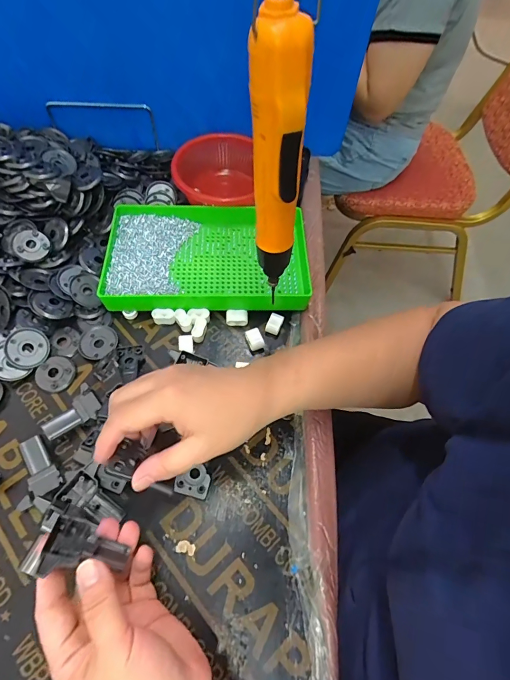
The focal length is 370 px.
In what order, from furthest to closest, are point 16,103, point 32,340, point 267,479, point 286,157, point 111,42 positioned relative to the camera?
point 16,103
point 111,42
point 32,340
point 267,479
point 286,157

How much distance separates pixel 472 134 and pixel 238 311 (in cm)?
106.7

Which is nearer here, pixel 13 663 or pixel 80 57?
pixel 13 663

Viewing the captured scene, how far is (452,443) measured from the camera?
9.99 inches

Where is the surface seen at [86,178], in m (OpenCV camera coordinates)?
(-0.213, -0.204, 0.471)

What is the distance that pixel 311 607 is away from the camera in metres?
0.319

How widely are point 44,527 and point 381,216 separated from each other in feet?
3.200

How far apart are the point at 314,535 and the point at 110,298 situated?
32.5cm

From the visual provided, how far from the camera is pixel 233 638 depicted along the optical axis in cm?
30.8

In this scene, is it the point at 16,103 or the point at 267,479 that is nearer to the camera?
the point at 267,479

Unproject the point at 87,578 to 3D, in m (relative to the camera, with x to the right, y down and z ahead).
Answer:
(-0.113, 0.161, 0.252)

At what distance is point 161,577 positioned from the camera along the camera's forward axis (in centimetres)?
32.8

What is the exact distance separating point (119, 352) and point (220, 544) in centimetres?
22.6

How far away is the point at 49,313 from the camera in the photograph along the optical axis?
1.371 ft

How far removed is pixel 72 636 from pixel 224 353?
27.6 cm

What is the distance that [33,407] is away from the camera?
39.4 cm

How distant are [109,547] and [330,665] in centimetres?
20.2

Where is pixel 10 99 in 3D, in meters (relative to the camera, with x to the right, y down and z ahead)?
(-0.375, -0.369, 0.574)

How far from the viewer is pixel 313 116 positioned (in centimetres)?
83.9

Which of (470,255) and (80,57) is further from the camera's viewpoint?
(470,255)

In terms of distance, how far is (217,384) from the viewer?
0.284 m

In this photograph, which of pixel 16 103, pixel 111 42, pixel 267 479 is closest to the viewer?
pixel 267 479

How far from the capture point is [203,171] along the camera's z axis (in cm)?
55.5
